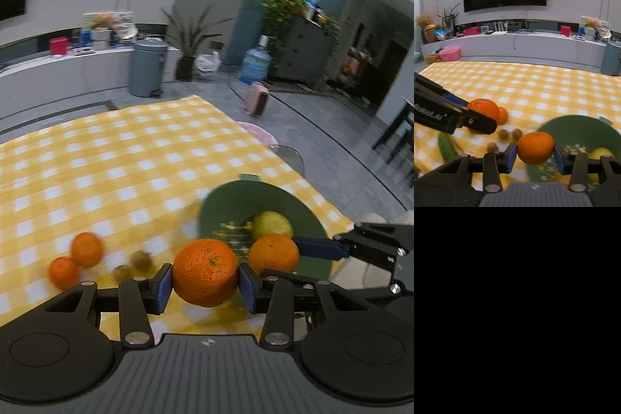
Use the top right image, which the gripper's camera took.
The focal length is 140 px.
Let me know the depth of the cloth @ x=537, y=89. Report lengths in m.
Close to 0.504 m.
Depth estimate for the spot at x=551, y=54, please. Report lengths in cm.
That's 172.7 cm.
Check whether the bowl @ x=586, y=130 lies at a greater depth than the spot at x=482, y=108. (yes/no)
yes
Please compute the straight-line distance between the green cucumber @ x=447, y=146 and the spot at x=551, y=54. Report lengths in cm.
About 170.4 cm apart.
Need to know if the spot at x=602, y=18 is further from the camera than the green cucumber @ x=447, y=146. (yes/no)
yes
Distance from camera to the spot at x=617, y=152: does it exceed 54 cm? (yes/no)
no
